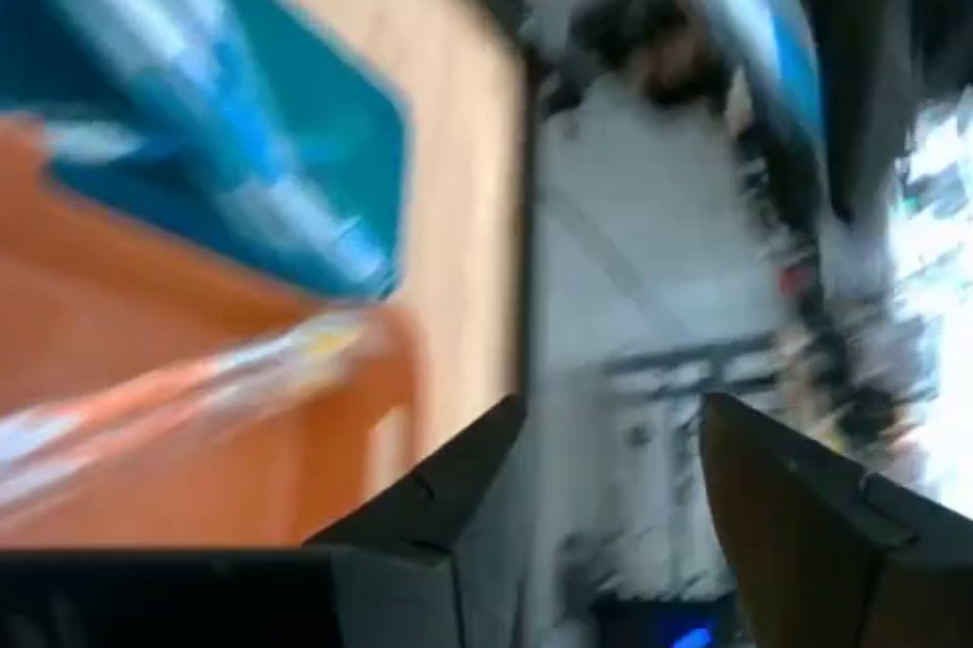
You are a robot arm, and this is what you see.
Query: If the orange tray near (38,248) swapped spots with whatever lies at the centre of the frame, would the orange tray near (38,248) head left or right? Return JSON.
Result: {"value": "right"}
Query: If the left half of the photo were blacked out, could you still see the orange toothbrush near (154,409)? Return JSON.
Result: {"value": "no"}
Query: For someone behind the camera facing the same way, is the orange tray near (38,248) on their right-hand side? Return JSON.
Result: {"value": "no"}
